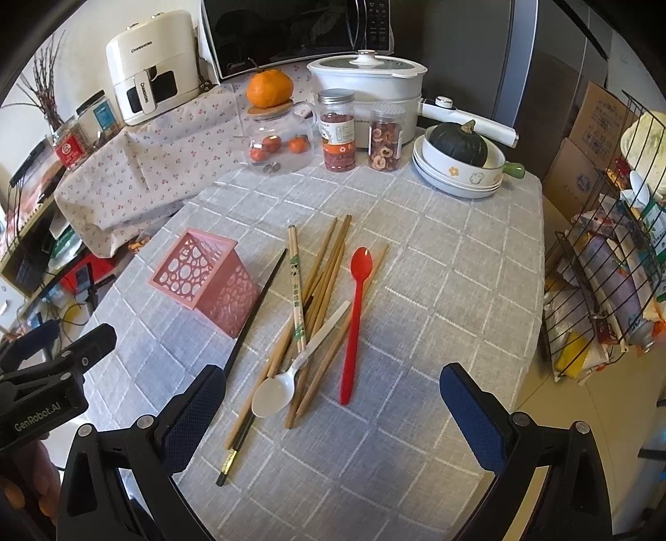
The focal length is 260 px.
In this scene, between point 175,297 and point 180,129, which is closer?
point 175,297

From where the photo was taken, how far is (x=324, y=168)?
435 mm

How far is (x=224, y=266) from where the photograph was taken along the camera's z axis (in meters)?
0.226

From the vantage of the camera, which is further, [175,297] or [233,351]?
[233,351]

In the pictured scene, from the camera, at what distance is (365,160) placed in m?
0.443

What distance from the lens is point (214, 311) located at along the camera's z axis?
9.20 inches

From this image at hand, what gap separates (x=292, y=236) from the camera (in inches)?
13.64

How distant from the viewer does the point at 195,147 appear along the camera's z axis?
0.522 m

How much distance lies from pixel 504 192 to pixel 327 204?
1.132 feet

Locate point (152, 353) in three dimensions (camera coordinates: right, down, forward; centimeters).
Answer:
(-24.5, 8.2, 27.6)

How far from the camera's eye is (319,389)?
9.97 inches

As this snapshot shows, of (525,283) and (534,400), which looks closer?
(525,283)

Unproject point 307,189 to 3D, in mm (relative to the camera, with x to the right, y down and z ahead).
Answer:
(-46, -171, 404)

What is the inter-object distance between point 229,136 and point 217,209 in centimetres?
31.1

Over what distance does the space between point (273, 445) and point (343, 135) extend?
43.9 cm

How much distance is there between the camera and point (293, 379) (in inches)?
9.87

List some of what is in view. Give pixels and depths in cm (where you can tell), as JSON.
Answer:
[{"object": "wire rack", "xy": [603, 271]}, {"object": "white spoon", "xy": [291, 372], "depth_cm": 25.3}, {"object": "pink perforated basket", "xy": [206, 276]}, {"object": "white cooker", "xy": [369, 89], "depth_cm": 32.9}, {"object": "red spoon", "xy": [354, 320], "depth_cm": 28.1}, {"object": "glass jar", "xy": [276, 139]}]

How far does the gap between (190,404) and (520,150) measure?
35.80 inches
